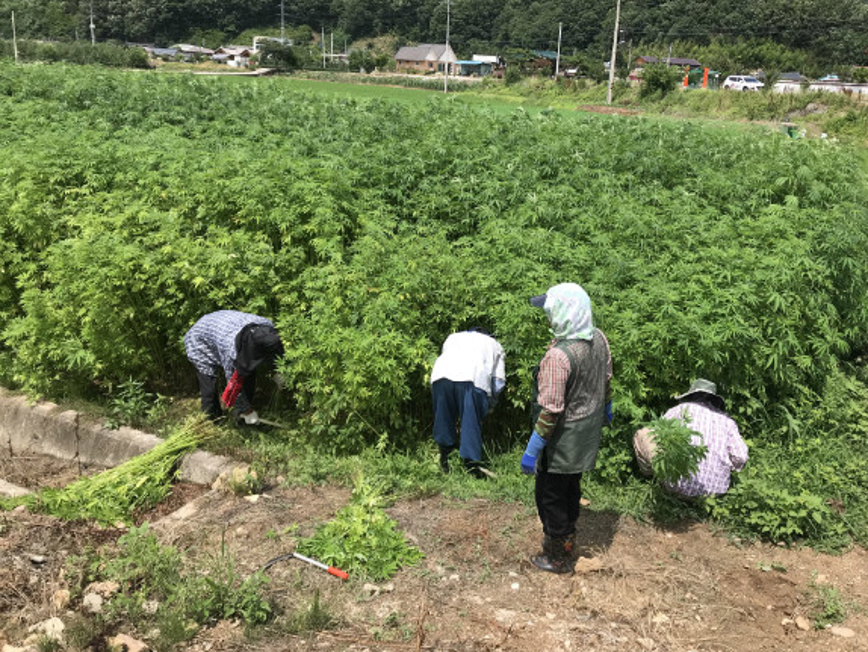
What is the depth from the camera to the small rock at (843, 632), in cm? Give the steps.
Edges: (828, 628), (855, 635)
Actual size parallel to the image plane ≈ 15.5 cm
Size in pixels = √((855 − 828)² + (635 − 628)²) = 28 px
Focal length ≈ 710 px
Depth = focal length × actual size / size in pixels = 710 × 15.5 / 28 = 393.0 cm
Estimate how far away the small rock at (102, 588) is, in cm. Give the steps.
Edges: (89, 583), (117, 592)
Actual size parallel to the image plane ≈ 17.1 cm
Size in pixels = √((117 − 89)² + (592 − 583)²) = 29 px
Depth = focal length × actual size / size in pixels = 710 × 17.1 / 29 = 418.7 cm
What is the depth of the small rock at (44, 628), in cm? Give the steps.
Edges: (27, 629), (63, 639)
Actual size parallel to the image plane ≈ 19.9 cm
Size in pixels = √((63 − 27)² + (639 − 629)²) = 37 px
Depth = focal length × actual size / size in pixels = 710 × 19.9 / 37 = 381.9 cm
